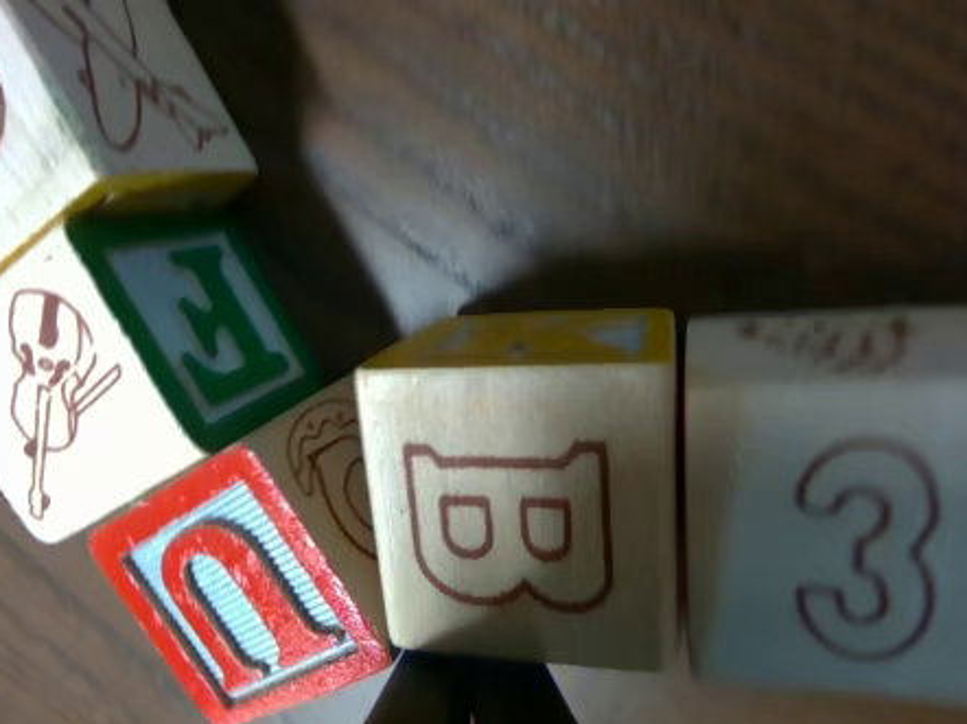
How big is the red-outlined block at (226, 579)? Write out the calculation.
True size: about 3.1 cm
Opposite edges: (164, 489), (308, 698)
Size in the image = sqrt((308 - 164)^2 + (698 - 489)^2) = 254 px
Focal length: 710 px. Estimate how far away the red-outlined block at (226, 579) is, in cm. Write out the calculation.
Distance from the camera = focal length * true size / size in the image = 710 * 3.1 / 254 = 8.7 cm
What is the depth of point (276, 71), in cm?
9.2
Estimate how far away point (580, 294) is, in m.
0.088
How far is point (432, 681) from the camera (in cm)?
6.9
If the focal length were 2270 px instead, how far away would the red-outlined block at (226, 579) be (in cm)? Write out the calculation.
Distance from the camera = focal length * true size / size in the image = 2270 * 3.1 / 254 = 27.7 cm
